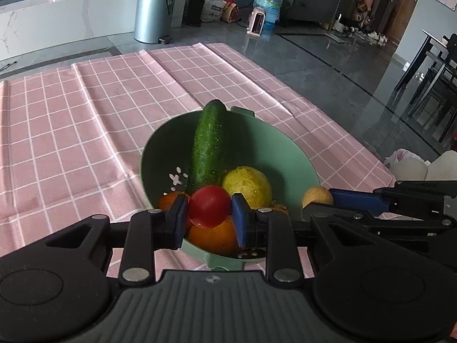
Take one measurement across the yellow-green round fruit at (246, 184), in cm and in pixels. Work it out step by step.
Real span ~ 5.8 cm
Endpoints: (227, 173), (271, 199)
Apparent span = sqrt((271 - 227)**2 + (199 - 173)**2) = 51 px
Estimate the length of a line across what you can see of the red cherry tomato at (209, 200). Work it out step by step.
Real span ~ 2.6 cm
Endpoints: (209, 185), (209, 228)
Apparent span = 228 - 185 = 43 px
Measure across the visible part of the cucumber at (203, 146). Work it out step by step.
Real span ~ 3.5 cm
Endpoints: (192, 145), (224, 149)
Apparent span = sqrt((224 - 192)**2 + (149 - 145)**2) = 32 px
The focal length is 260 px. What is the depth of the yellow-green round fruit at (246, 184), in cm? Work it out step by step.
Depth = focal length * real span / apparent span = 260 * 5.8 / 51 = 29.6 cm
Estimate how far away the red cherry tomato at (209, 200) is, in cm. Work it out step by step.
Depth = focal length * real span / apparent span = 260 * 2.6 / 43 = 15.7 cm
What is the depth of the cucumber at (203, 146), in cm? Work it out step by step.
Depth = focal length * real span / apparent span = 260 * 3.5 / 32 = 28.4 cm
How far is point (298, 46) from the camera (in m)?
2.246
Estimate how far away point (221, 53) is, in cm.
66.5
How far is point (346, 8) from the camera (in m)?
3.440
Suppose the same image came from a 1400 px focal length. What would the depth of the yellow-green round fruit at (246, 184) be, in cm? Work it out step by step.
Depth = focal length * real span / apparent span = 1400 * 5.8 / 51 = 159.2 cm
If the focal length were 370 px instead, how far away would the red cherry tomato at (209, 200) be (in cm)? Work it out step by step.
Depth = focal length * real span / apparent span = 370 * 2.6 / 43 = 22.4 cm
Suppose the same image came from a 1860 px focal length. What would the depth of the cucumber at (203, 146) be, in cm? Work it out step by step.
Depth = focal length * real span / apparent span = 1860 * 3.5 / 32 = 203.4 cm
